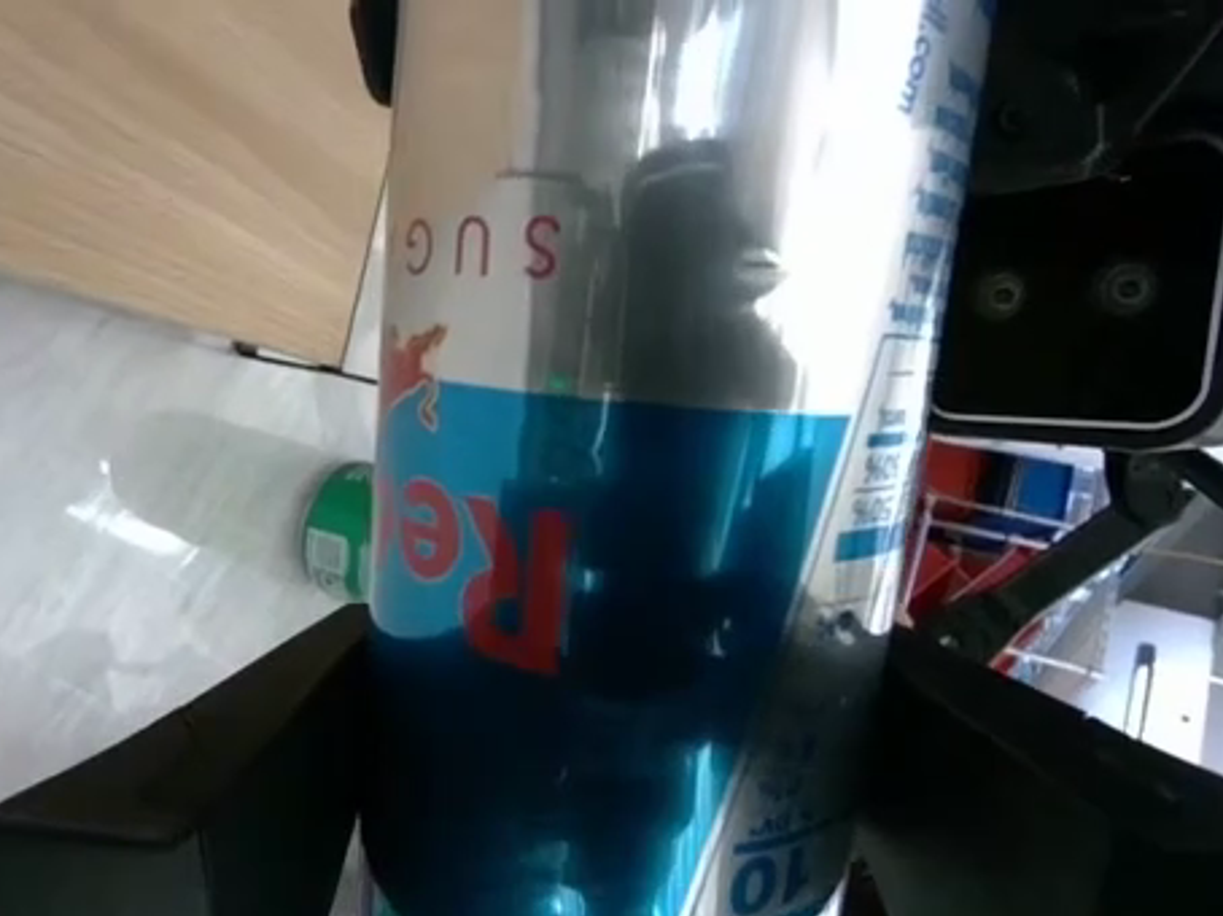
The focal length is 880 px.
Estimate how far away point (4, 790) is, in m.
0.288
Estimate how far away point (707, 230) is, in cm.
6.6
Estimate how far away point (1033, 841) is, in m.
0.064
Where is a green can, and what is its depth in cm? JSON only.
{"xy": [340, 510], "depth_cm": 38.7}
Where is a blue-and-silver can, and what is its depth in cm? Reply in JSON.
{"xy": [680, 160], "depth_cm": 6.6}
